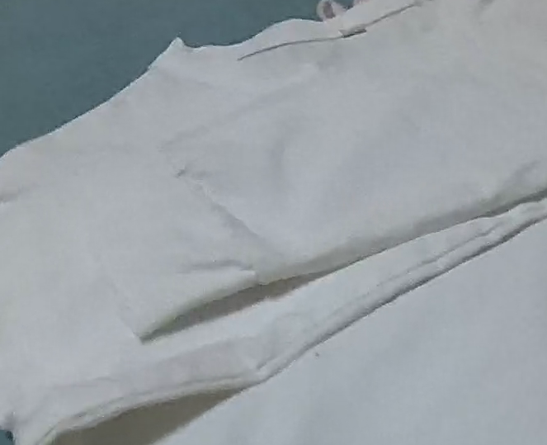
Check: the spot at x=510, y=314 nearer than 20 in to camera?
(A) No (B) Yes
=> B
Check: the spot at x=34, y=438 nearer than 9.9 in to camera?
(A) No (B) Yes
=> B
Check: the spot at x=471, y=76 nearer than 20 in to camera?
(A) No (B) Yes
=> B
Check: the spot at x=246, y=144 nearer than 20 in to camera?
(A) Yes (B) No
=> A
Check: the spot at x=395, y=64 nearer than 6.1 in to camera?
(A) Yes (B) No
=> B
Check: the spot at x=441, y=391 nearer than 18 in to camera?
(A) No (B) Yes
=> B
